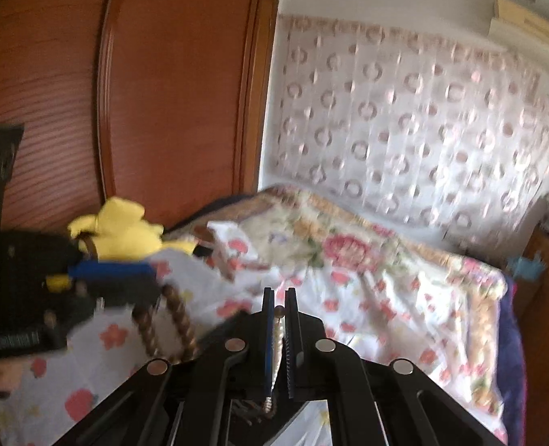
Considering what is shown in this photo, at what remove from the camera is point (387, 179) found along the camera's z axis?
1.74 meters

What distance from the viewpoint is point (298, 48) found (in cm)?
169.8

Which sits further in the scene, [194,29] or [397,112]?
[397,112]

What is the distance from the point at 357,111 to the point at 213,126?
3.829 feet

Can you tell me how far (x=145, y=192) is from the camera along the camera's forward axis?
85.9 cm

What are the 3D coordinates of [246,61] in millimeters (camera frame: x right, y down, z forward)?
(-137, -775, 1011)

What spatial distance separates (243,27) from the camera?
2.963 ft

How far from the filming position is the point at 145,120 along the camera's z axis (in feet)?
2.46

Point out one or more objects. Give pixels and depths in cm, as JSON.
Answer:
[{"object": "box", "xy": [256, 445], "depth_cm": 14.3}]

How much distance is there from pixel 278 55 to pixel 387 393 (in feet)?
7.61

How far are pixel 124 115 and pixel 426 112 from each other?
5.803 feet

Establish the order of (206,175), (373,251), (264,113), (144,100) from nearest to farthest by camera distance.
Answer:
1. (144,100)
2. (373,251)
3. (206,175)
4. (264,113)

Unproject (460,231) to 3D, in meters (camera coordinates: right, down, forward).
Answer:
(1.402, 0.045, 1.501)

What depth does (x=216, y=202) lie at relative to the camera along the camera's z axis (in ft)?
3.99

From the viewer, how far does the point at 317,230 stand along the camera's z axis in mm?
1100

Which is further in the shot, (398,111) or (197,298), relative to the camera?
(398,111)

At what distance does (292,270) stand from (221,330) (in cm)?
61.3

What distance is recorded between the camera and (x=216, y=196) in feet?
4.00
